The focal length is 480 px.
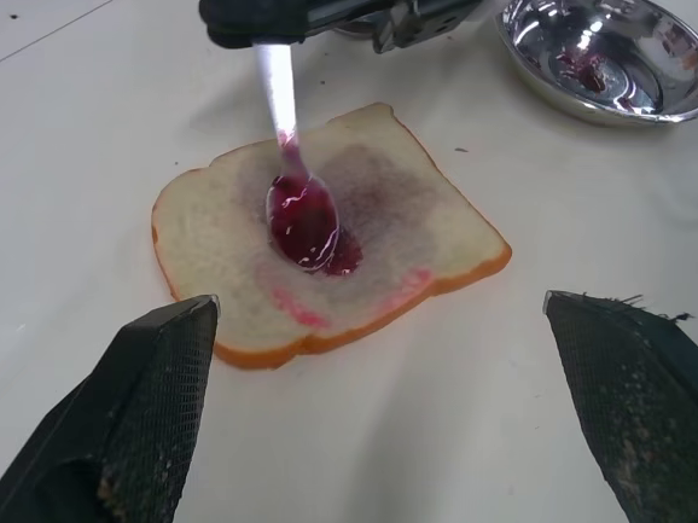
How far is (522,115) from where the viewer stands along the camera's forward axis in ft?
0.89

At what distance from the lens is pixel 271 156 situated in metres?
0.21

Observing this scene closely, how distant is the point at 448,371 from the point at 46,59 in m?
0.25

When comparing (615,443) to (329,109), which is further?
(329,109)

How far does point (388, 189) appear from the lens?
0.21m

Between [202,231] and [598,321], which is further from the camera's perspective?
[202,231]

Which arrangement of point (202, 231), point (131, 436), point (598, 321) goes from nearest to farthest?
point (131, 436), point (598, 321), point (202, 231)

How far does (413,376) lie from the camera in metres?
0.18

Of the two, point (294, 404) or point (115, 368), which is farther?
point (294, 404)

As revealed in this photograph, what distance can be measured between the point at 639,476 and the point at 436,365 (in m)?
0.11

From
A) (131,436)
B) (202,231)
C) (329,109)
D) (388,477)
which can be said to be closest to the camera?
(131,436)

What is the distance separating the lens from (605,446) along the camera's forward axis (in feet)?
0.27

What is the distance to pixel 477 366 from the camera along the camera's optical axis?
7.25 inches

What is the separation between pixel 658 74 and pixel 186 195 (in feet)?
0.96

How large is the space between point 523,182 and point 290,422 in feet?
0.54

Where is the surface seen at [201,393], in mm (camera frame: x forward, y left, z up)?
(92, 29, -26)

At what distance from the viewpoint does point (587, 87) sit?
292 mm

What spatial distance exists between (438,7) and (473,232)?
0.09m

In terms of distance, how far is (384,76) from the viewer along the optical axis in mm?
272

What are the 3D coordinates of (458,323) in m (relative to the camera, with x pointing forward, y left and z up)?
(0.193, -0.044, -0.025)

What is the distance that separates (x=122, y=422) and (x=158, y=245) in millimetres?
132

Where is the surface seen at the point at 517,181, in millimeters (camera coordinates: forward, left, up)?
(242, -85, 40)

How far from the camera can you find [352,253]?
190 mm
